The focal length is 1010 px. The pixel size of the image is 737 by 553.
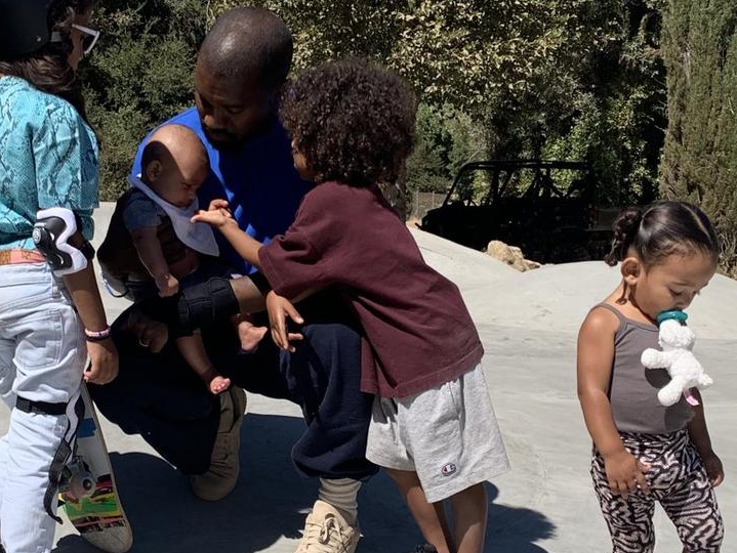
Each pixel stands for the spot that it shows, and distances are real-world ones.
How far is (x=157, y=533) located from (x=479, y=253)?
30.8 feet

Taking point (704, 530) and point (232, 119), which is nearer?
point (704, 530)

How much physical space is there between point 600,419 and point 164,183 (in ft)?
4.57

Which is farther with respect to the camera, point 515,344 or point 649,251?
point 515,344

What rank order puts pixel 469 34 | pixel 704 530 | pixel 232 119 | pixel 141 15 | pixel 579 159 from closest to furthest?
1. pixel 704 530
2. pixel 232 119
3. pixel 469 34
4. pixel 579 159
5. pixel 141 15

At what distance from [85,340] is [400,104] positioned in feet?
3.47

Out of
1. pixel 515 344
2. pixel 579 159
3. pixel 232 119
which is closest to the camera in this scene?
pixel 232 119

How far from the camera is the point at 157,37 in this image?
80.7ft

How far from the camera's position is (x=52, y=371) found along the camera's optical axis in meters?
2.63

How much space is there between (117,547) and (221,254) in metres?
0.95

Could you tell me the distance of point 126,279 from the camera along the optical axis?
3161 millimetres

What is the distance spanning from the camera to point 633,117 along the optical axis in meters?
17.6

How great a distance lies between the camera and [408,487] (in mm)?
2785

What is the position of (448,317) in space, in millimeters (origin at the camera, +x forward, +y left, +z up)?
(2671, -210, -110)

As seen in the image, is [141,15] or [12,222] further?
[141,15]

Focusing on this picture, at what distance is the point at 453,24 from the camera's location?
42.6 feet

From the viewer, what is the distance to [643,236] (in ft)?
8.24

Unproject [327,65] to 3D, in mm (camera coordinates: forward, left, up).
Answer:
(2718, 110, 565)

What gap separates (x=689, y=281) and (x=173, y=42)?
23034mm

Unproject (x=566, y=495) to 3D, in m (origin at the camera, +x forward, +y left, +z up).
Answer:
(3.69, -0.72, -0.80)

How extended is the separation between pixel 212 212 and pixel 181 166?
226mm

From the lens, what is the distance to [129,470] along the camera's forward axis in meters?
3.75

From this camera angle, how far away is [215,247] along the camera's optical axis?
10.1 ft
